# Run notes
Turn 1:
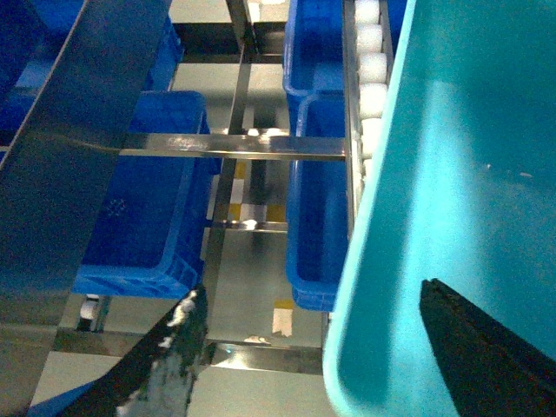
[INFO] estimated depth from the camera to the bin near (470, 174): 22.9cm
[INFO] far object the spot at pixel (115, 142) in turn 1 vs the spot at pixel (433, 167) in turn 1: The spot at pixel (115, 142) in turn 1
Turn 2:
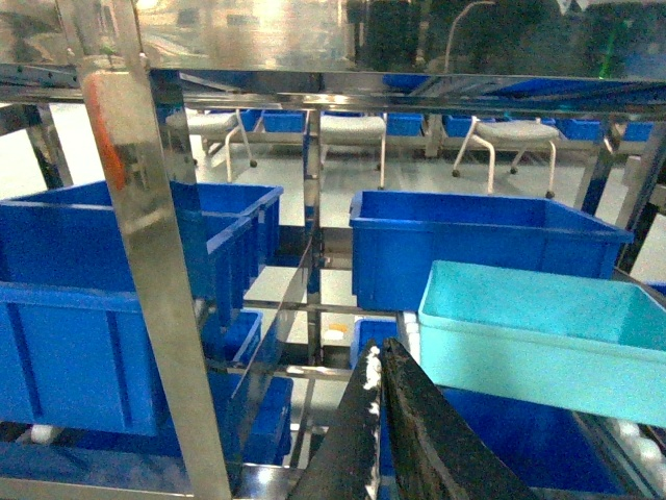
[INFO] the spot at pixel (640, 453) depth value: 46.2cm
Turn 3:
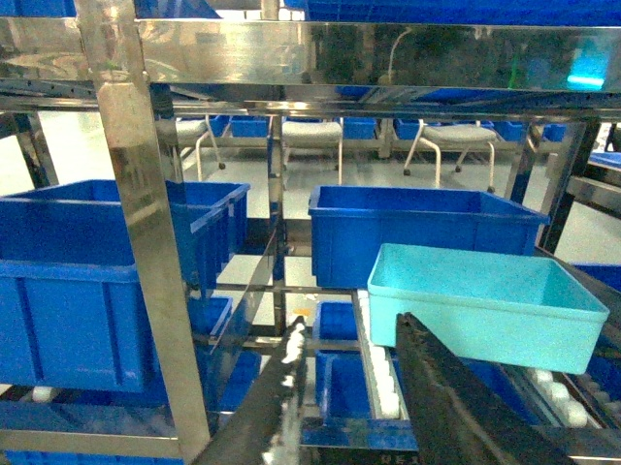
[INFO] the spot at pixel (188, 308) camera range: 34.4cm
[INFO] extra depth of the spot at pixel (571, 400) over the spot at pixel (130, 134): 23.6cm
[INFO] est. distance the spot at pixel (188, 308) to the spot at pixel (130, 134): 15.3cm
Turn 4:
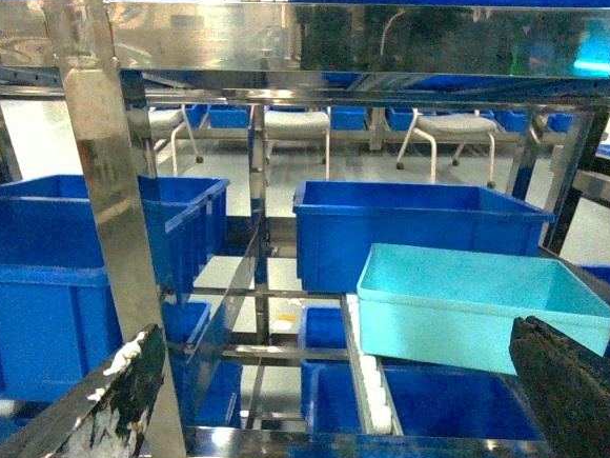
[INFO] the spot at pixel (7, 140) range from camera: 106.2cm
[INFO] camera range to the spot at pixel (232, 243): 113.3cm
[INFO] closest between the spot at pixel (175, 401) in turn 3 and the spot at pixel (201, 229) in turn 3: The spot at pixel (175, 401) in turn 3
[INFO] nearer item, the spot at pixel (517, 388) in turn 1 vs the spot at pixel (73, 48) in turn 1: The spot at pixel (517, 388) in turn 1
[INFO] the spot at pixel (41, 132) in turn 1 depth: 21.7cm
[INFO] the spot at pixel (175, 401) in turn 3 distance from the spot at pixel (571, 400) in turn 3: 48.5cm
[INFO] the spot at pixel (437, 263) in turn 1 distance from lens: 20.2cm
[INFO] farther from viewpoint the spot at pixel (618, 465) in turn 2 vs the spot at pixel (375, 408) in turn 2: The spot at pixel (618, 465) in turn 2
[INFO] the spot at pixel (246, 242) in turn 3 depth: 113.1cm
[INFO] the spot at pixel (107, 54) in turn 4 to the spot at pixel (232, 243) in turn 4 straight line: 89.3cm
